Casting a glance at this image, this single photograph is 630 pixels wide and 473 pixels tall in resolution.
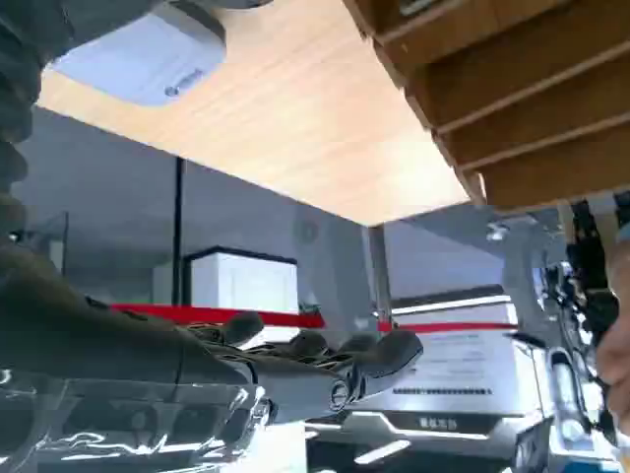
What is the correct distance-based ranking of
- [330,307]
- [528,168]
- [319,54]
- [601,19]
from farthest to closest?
[330,307]
[319,54]
[528,168]
[601,19]

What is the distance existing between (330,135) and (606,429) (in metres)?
2.055

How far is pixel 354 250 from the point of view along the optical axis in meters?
1.593

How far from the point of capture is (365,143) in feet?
1.443

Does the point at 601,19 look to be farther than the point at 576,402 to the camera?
No

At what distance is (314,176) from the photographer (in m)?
0.515

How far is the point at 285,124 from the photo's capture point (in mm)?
395

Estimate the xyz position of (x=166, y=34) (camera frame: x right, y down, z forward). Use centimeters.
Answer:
(-8.3, -11.3, 23.7)

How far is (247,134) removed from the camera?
1.328 feet

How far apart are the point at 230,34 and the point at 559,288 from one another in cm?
220.3

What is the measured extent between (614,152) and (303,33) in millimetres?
198

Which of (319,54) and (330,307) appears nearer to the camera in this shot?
(319,54)

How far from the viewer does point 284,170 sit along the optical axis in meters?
0.492

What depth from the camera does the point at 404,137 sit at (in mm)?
434

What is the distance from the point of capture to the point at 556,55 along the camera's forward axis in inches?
6.35

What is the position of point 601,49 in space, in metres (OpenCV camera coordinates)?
(0.103, -0.067, 0.152)

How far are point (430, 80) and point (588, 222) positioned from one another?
2.248 m

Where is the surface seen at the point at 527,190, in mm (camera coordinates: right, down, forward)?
(105, -23, 211)

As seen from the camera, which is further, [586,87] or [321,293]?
[321,293]

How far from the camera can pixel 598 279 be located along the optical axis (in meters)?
1.942

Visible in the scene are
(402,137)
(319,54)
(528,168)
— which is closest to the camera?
(528,168)

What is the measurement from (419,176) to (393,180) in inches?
1.32

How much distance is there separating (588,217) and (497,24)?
2270 mm
